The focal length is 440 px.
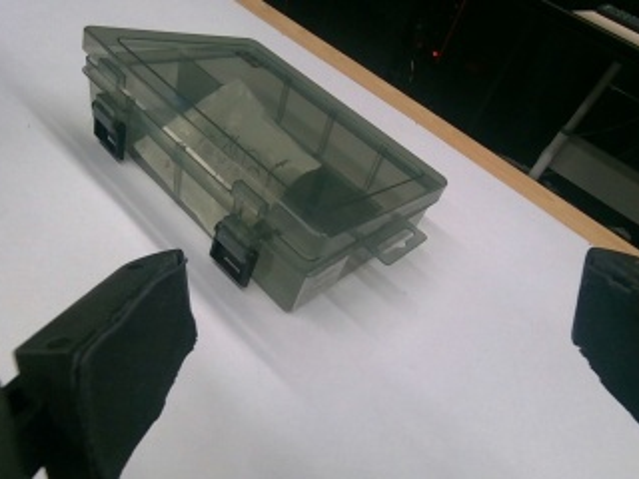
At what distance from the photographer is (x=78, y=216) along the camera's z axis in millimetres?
231

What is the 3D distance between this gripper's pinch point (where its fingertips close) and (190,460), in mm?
111

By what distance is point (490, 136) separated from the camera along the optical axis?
76.64 inches

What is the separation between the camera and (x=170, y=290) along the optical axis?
8.4 centimetres

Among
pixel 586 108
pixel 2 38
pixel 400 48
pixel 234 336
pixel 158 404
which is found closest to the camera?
pixel 158 404

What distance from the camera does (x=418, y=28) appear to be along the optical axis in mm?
1648

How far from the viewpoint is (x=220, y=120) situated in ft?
0.887

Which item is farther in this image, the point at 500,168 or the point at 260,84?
the point at 500,168

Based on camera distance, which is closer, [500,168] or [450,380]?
[450,380]

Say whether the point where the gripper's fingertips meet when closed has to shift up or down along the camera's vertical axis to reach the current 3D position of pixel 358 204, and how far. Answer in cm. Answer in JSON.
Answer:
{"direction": "up", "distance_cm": 2.4}

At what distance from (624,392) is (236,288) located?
0.180m

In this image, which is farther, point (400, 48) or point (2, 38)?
point (400, 48)

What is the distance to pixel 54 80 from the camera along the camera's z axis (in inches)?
12.21

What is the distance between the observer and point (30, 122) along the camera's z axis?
0.271 metres

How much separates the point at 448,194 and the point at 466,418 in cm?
20.0

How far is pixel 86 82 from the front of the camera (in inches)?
12.60

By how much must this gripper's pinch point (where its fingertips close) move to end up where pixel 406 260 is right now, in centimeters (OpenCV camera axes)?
(4.2, 0.7, 17.1)

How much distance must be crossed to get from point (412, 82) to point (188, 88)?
180.3cm

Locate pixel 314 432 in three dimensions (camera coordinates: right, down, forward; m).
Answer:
(-0.002, 0.082, 0.184)

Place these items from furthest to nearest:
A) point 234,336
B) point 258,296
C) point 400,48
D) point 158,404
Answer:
point 400,48
point 258,296
point 234,336
point 158,404

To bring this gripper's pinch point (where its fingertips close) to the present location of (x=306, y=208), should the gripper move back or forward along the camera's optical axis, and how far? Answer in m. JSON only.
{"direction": "forward", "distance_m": 0.085}

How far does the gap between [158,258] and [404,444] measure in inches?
5.99

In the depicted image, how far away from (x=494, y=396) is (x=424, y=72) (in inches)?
76.73

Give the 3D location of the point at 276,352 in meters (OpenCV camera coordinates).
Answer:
(-0.020, 0.053, 0.206)

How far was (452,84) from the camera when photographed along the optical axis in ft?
6.060

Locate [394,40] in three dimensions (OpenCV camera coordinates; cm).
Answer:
(26.1, -68.8, 148.5)
